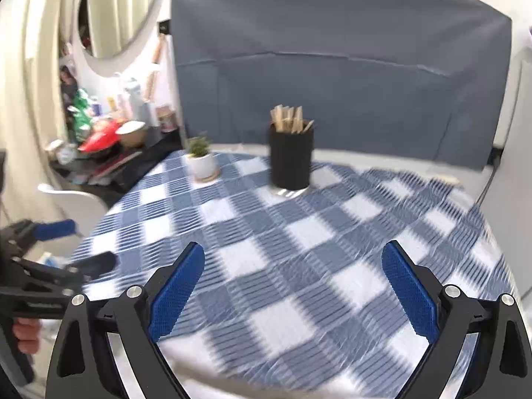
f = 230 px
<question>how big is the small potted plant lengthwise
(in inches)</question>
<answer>It comes to about 4.9 in.</answer>
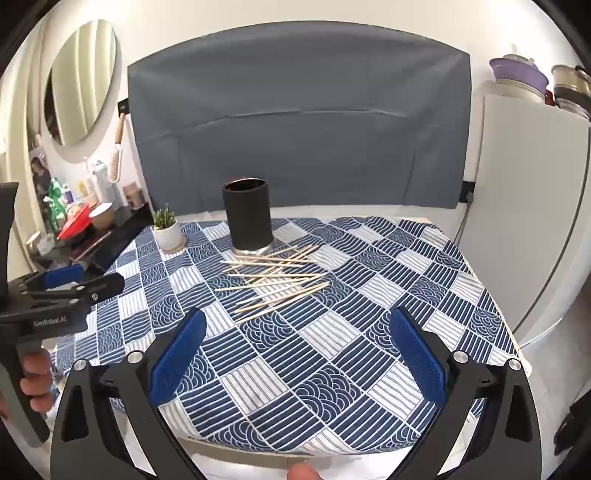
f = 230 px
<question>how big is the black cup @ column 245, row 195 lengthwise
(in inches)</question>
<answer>It comes to about 7.4 in.</answer>
